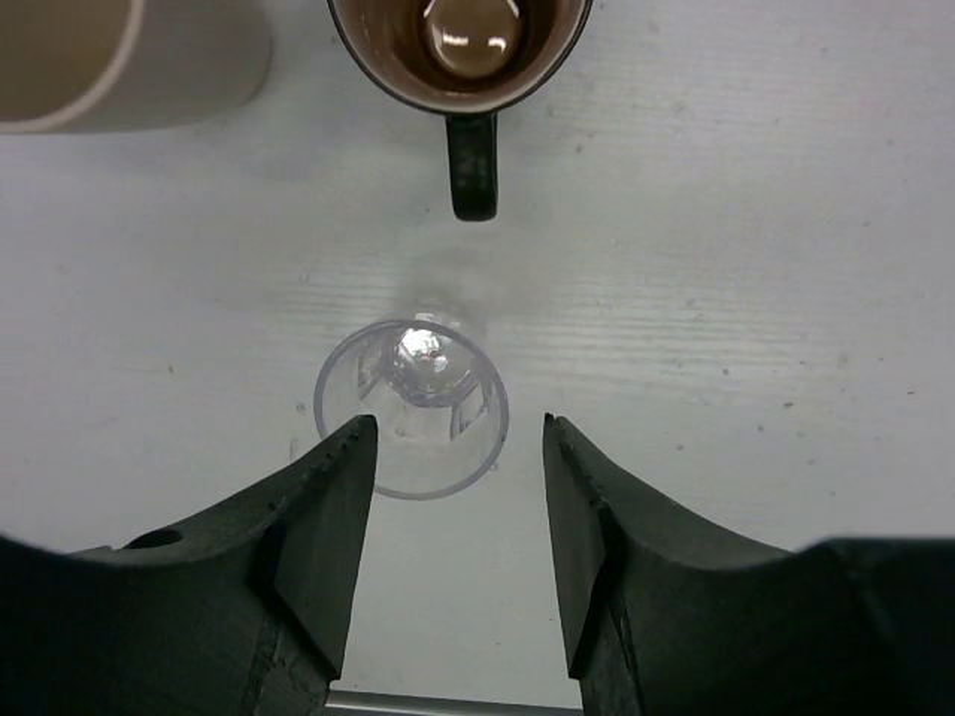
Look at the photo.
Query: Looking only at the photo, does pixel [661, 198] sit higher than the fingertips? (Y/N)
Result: Y.
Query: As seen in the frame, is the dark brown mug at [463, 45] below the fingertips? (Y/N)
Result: N.
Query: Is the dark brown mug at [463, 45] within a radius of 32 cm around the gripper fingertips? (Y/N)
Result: Y.
